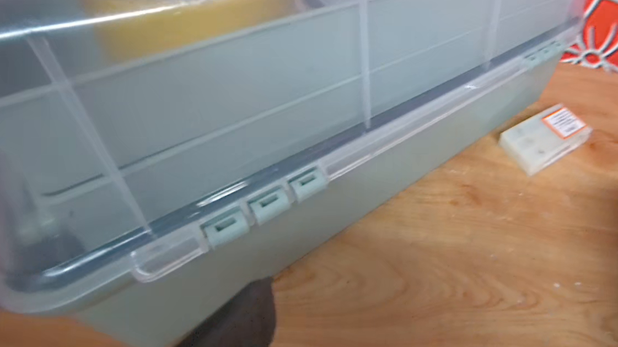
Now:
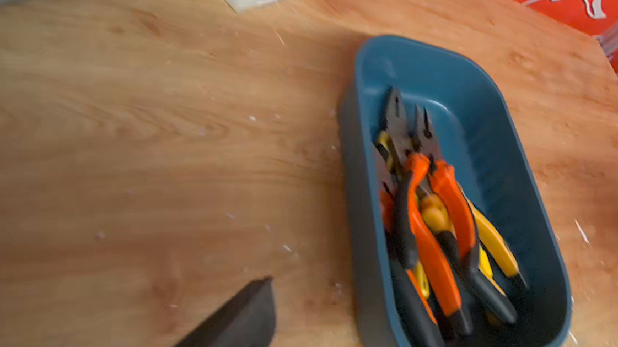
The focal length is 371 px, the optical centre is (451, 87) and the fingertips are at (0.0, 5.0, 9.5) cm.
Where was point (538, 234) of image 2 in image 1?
out of view
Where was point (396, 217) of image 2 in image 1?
out of view
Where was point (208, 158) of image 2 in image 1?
[528, 327]
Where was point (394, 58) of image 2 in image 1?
out of view
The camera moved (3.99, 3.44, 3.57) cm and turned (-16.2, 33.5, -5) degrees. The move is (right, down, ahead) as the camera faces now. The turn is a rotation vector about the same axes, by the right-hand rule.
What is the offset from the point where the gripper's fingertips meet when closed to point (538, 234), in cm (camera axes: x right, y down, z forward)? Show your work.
In image 1: out of view, so can't triangulate
Estimated depth ≈ 31.5 cm
Right of the camera ≈ 7.4 cm
Down from the camera ≈ 11.7 cm
Offset = (right, down, depth) − fingertips = (7.4, 11.7, 31.5) − (0.0, 5.0, 9.5) = (7.4, 6.7, 22.0) cm
Is that point where the fingertips would close? no
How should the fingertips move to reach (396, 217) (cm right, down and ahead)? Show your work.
In image 1: out of view, so can't triangulate
Estimated depth ≈ 24.8 cm
Right of the camera ≈ -3.7 cm
Down from the camera ≈ 8.2 cm
Offset = (right, down, depth) − fingertips = (-3.7, 8.2, 24.8) − (0.0, 5.0, 9.5) = (-3.7, 3.2, 15.3) cm
Is that point where the fingertips would close? no
